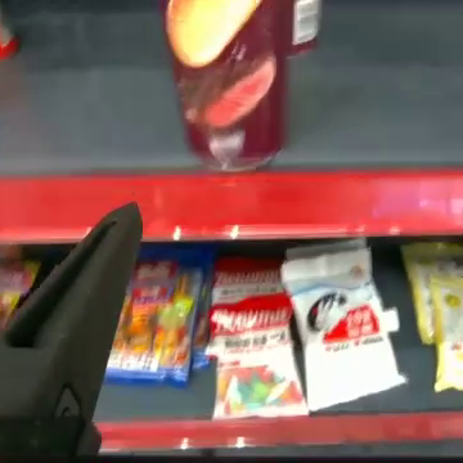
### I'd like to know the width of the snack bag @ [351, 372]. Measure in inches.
Roughly 4.9 inches

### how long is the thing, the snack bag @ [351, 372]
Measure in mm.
Roughly 214 millimeters

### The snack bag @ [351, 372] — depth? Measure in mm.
Roughly 586 millimeters

